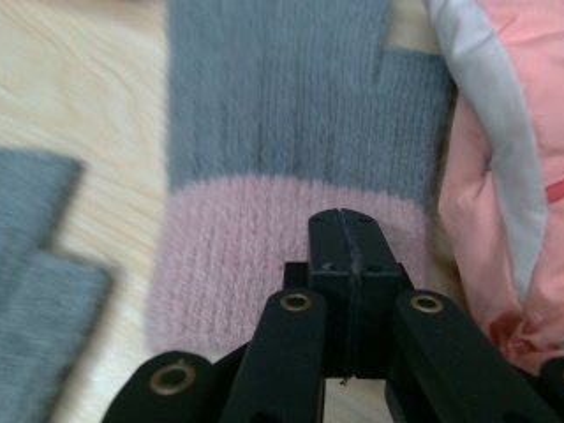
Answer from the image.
[INFO] the grey knit glove at <289, 140> distance from lens: 146 millimeters
[INFO] dist the grey knit glove at <289, 140> to point <60, 230>: 91 millimeters
[INFO] point <254, 177> depth value: 142 millimeters
[INFO] real distance point <342, 164> to point <415, 402>: 91 millimeters
[INFO] depth diff point <18, 129> - point <11, 383>: 34 millimeters
